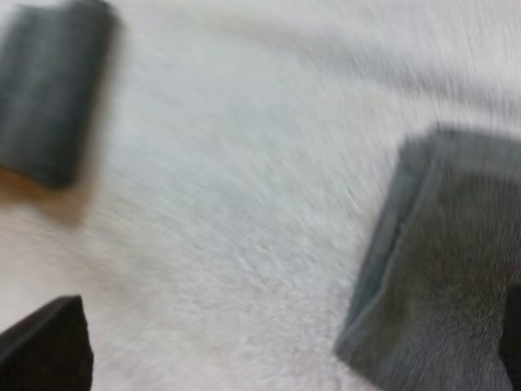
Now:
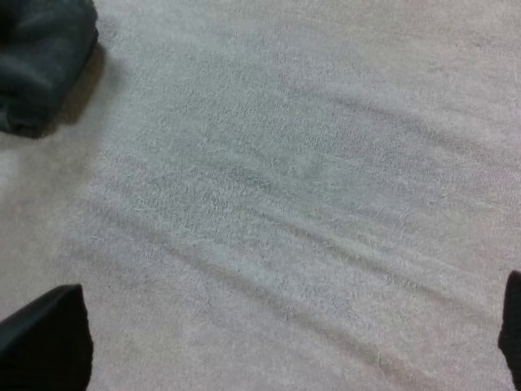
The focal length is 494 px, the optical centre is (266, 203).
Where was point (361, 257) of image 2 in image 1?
out of view
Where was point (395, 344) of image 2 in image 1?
out of view
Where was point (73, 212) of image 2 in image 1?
[101, 295]
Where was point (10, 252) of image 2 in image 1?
hidden
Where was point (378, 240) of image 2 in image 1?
out of view
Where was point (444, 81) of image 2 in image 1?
out of view
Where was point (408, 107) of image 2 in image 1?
out of view
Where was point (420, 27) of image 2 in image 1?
out of view
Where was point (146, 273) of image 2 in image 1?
out of view
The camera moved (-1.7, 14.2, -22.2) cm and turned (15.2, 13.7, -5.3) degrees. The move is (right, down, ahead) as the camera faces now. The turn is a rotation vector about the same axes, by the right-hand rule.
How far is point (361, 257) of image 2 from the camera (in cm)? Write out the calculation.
Same point in image 1: out of view, so can't triangulate
Estimated depth ≈ 44.3 cm
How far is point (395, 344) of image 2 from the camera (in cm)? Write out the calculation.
Same point in image 1: out of view, so can't triangulate
Estimated depth ≈ 40.6 cm
